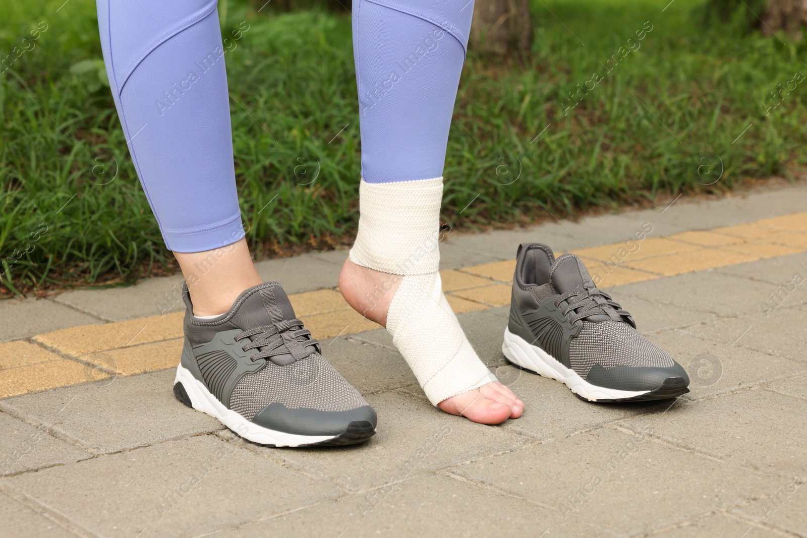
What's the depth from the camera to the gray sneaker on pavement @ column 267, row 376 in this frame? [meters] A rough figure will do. about 1.24 meters
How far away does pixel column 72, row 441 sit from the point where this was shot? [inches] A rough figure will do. about 48 inches
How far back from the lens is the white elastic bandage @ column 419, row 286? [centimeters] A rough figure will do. about 132 centimeters
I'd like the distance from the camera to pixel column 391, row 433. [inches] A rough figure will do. about 49 inches
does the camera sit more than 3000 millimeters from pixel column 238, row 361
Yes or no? no
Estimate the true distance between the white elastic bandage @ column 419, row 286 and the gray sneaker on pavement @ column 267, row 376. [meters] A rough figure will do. about 0.19 meters
